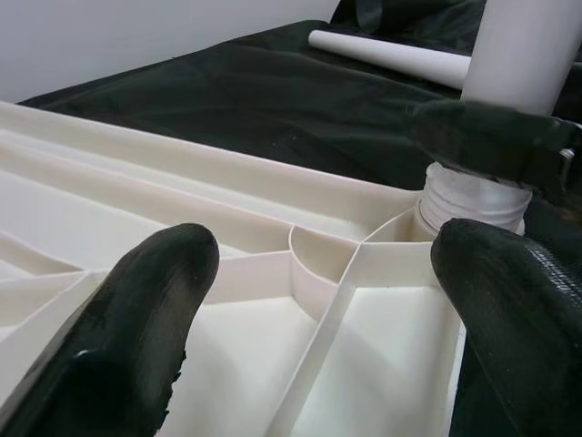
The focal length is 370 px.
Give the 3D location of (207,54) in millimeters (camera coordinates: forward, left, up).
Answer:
(499, 122, 231)

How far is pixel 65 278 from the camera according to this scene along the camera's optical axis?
16.4 cm

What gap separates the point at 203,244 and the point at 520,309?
0.230 ft

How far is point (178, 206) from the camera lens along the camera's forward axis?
20.8 centimetres

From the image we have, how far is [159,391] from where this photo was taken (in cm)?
6.9

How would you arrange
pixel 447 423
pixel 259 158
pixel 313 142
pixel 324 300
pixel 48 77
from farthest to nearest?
pixel 48 77
pixel 313 142
pixel 259 158
pixel 324 300
pixel 447 423

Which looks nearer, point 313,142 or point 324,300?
point 324,300

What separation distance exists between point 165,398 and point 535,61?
0.535ft

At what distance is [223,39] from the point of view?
1.719 ft

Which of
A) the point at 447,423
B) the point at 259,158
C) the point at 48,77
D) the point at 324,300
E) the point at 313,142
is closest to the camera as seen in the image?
the point at 447,423

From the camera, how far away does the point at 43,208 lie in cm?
23.7

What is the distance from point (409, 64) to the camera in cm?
43.7

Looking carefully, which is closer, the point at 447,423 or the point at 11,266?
the point at 447,423

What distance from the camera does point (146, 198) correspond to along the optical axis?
21.6 centimetres

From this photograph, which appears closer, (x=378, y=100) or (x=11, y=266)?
(x=11, y=266)

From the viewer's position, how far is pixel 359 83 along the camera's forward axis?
43.6 centimetres

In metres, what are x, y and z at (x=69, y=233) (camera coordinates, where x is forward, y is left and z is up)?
(0.214, 0.134, -0.007)

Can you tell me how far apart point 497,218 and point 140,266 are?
153 mm

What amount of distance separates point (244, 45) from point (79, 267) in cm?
44.9

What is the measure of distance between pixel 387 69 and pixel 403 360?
41.9 centimetres

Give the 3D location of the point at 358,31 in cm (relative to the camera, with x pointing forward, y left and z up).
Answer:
(63.2, -10.9, 33.2)

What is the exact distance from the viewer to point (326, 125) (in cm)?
34.2

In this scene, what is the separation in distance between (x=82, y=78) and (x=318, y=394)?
17.51 inches
